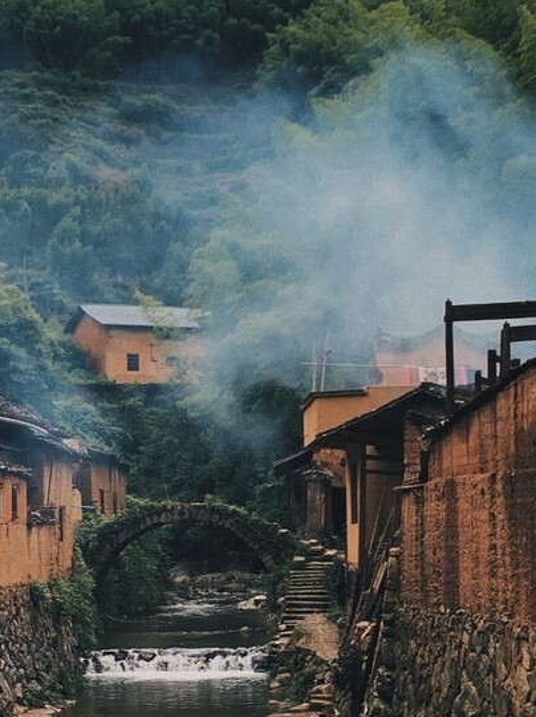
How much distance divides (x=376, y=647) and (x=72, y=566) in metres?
16.5

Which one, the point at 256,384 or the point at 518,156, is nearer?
the point at 518,156

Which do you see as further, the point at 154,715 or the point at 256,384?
the point at 256,384

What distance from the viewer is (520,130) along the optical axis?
47733 mm

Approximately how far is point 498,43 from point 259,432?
748 inches

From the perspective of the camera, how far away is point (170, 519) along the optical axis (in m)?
42.6

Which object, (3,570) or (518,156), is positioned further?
(518,156)

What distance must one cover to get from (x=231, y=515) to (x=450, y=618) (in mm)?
25945

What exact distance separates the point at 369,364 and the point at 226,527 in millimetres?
8776

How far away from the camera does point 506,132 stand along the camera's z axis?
4825 centimetres

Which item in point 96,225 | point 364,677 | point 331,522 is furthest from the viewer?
point 96,225

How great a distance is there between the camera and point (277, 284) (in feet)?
191

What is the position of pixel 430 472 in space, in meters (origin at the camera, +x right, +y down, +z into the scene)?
(2.45, 1.72, 19.58)

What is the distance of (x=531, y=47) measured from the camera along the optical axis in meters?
48.8

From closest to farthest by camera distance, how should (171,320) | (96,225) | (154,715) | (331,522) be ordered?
(154,715)
(331,522)
(171,320)
(96,225)

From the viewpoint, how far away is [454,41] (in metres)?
54.8

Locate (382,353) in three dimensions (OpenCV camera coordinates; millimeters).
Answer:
(3790, -134, 43021)

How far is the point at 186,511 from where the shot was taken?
4269 centimetres

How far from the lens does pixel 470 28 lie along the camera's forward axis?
184 ft

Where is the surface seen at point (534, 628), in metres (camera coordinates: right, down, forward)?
(2.80, 2.85, 13.61)

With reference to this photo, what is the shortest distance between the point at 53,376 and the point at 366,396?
841 inches

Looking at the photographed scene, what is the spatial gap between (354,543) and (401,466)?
3.94m

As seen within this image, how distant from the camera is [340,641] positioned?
26987mm
